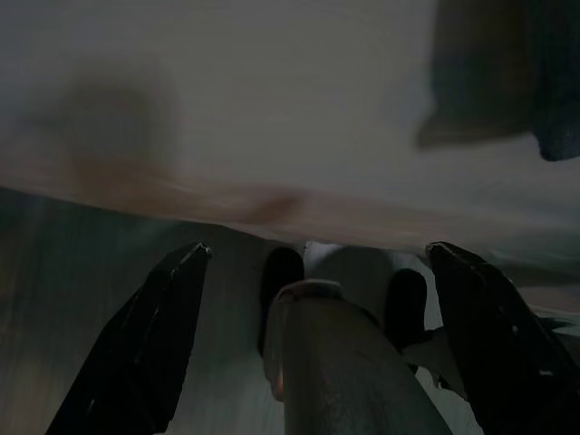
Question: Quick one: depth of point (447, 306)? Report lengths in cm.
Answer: The depth is 10.1 cm.

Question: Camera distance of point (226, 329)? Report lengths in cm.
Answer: It's roughly 61.1 cm from the lens.

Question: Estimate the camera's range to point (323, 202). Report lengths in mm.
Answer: 199 mm, roughly.

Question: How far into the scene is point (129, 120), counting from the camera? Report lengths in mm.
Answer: Roughly 149 mm.

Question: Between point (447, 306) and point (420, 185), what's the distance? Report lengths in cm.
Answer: Just about 8.5 cm.

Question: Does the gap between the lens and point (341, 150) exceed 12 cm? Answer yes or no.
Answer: Yes

